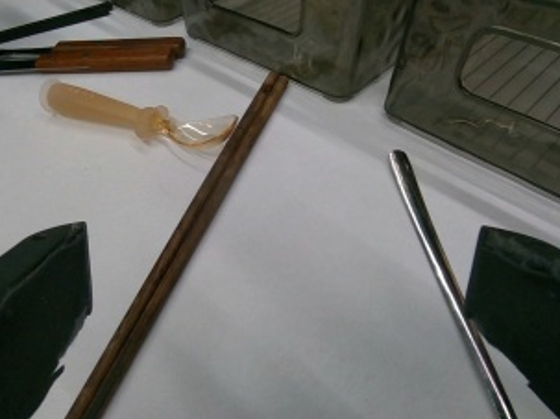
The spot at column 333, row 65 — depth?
0.231 m
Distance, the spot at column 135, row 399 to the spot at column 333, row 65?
0.194 m
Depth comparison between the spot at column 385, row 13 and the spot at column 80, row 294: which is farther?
the spot at column 385, row 13
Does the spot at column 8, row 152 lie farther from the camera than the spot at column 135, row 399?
yes
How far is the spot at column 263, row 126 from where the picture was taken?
0.228 m
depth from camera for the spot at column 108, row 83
0.260 m
